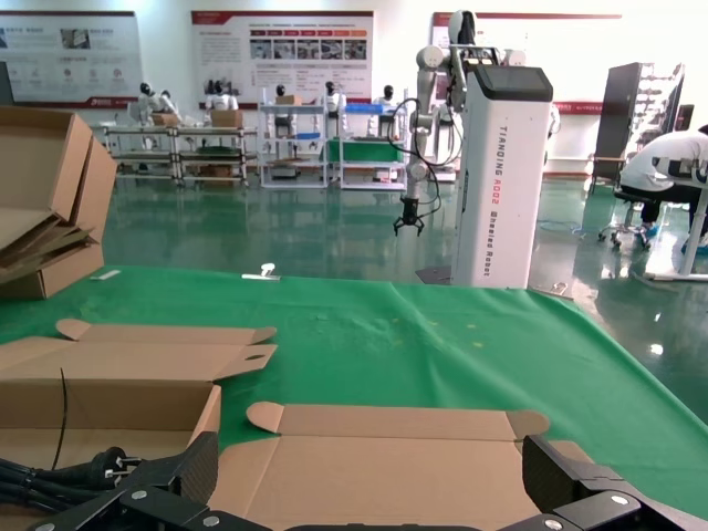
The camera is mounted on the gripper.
So how far away from us is the plug at pixel (x=94, y=466) in this picture? Answer in a sentence. -> The plug at pixel (x=94, y=466) lies at roughly 0.346 m from the camera.
So how far away from us is pixel (x=314, y=216) in this picture? Answer in a sentence. -> Pixel (x=314, y=216) lies at roughly 4.396 m from the camera.
So how far away from us is pixel (x=167, y=428) in this picture? Answer in a sentence. -> Pixel (x=167, y=428) lies at roughly 0.431 m from the camera.
So how far away from us is pixel (x=116, y=68) in this picture? Answer in a sentence. -> Pixel (x=116, y=68) lies at roughly 5.743 m from the camera.
So how far away from us is pixel (x=236, y=311) in this picture? Answer in a sentence. -> Pixel (x=236, y=311) lies at roughly 0.695 m from the camera.
So how far away from us is pixel (x=257, y=507) in this picture? Answer in a sentence. -> Pixel (x=257, y=507) lies at roughly 0.341 m from the camera.
Of pixel (x=54, y=474) and pixel (x=631, y=399), which lies nearer to the camera? Answer in a sentence. -> Comparing pixel (x=54, y=474) with pixel (x=631, y=399), the nearer to the camera is pixel (x=54, y=474).
Measure the straight-line distance from pixel (x=167, y=428) to the plug at pixel (x=94, y=466). Answer in a sentence. -> The estimated distance from the plug at pixel (x=94, y=466) to pixel (x=167, y=428) is 0.088 m.
